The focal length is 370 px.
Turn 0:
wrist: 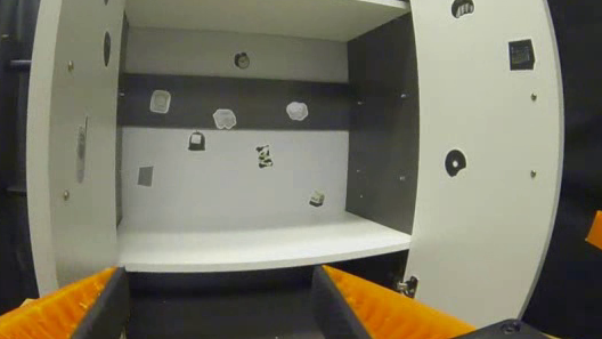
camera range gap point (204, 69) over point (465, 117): 0.229 metres
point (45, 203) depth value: 0.163 metres
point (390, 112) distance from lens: 0.666 metres
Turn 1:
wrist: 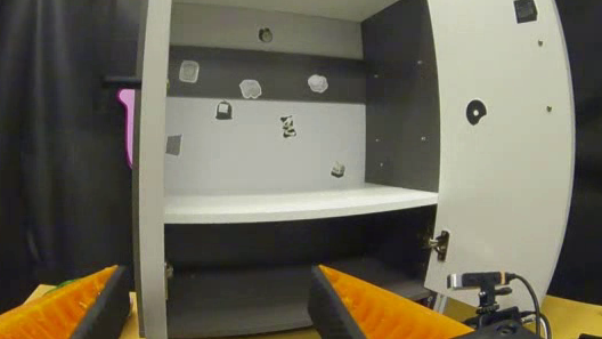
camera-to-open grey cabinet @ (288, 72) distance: 0.791 metres
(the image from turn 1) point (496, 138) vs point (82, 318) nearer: point (82, 318)
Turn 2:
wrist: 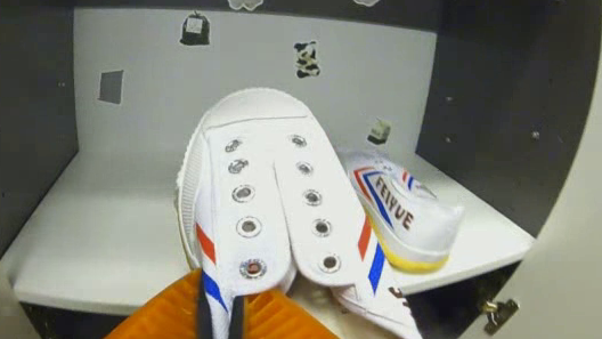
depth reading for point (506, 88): 0.360 metres
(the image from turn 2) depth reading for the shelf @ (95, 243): 0.258 metres
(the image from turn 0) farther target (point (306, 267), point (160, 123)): point (306, 267)
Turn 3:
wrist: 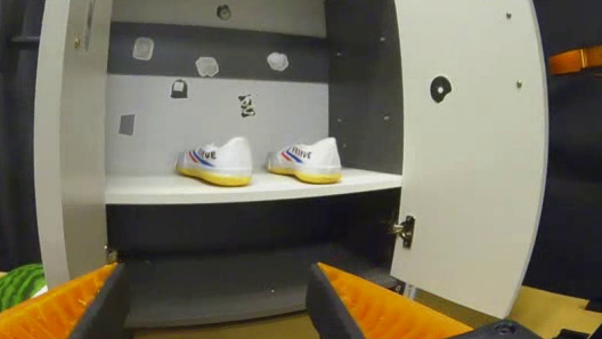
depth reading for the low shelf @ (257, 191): 0.479 metres
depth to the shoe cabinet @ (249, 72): 0.751 metres
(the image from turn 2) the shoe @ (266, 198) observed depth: 0.156 metres
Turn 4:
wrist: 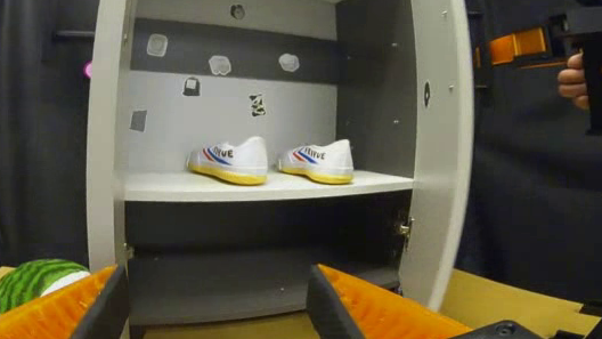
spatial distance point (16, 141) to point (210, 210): 0.539 metres
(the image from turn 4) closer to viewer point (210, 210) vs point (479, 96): point (210, 210)
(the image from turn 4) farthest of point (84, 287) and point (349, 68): point (349, 68)
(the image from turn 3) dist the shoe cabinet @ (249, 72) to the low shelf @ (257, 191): 0.386 metres
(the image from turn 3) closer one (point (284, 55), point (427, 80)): point (427, 80)
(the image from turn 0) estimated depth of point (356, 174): 0.808 metres
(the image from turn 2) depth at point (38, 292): 0.187 metres
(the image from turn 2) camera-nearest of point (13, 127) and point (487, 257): point (13, 127)
